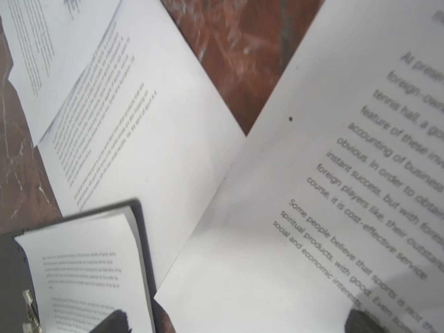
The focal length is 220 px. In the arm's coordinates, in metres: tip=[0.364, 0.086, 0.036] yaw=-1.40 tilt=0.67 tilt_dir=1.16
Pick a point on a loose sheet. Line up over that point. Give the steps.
Loose sheet: pixel (303, 234)
Spot straight below the gripper: (260, 291)
Gap right in the picture ≈ 0.021 m
Gap up in the picture ≈ 0.032 m
Picture right, in the arm's axes = (cos(yaw), sin(yaw)) = (cos(-1.40), sin(-1.40)) = (0.170, -0.985)
Picture up, in the arm's axes = (-sin(yaw), cos(yaw)) = (0.985, 0.170)
Move = gap right × picture right + gap up × picture up = 0.021 × (0.170, -0.985) + 0.032 × (0.985, 0.170) = (0.035, -0.015) m
Goal = tip + move = (0.364, 0.086) + (0.035, -0.015) = (0.399, 0.071) m
Distance to move = √(0.035² + (-0.015)²) = 0.038 m
Lined up before moving (within 0.02 m)? 0.038 ≥ 0.02, so no
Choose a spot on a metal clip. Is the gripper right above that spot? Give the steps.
Metal clip: pixel (32, 329)
Spot straight below the gripper: (260, 291)
Gap right in the picture ≈ -0.291 m
Gap up in the picture ≈ -0.123 m
Picture right, in the arm's axes = (cos(yaw), sin(yaw)) = (cos(-1.40), sin(-1.40)) = (0.170, -0.985)
Picture up, in the arm's axes = (-sin(yaw), cos(yaw)) = (0.985, 0.170)
Move = gap right × picture right + gap up × picture up = -0.291 × (0.170, -0.985) + (-0.123) × (0.985, 0.170) = (-0.171, 0.266) m
Goal = tip + move = (0.364, 0.086) + (-0.171, 0.266) = (0.193, 0.352) m
Distance to move = √((-0.171)² + 0.266²) = 0.316 m
Lined up (within 0.02 m)? 0.316 ≥ 0.02, so no
